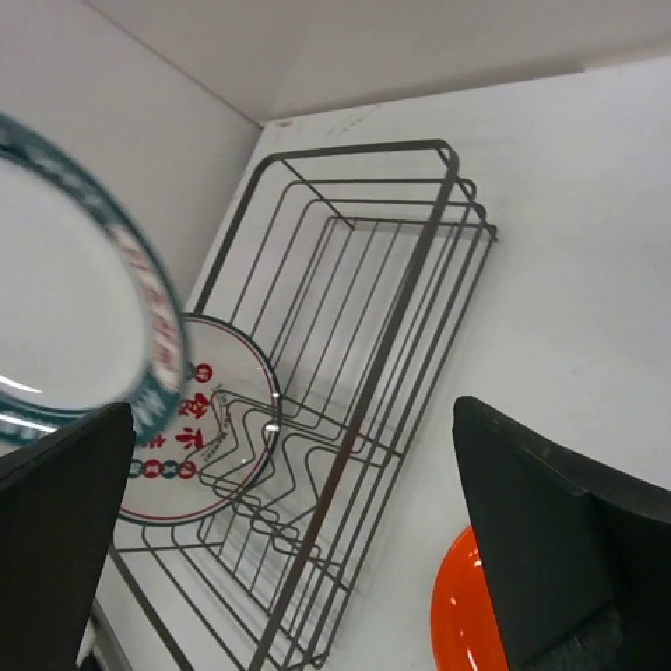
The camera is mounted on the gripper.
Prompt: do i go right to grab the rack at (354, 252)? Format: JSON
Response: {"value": true}

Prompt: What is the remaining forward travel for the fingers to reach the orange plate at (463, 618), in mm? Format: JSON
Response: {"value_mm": 8}

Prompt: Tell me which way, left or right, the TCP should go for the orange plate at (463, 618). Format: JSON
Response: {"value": "right"}

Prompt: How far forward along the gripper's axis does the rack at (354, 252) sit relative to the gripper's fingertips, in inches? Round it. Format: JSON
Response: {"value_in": 14}

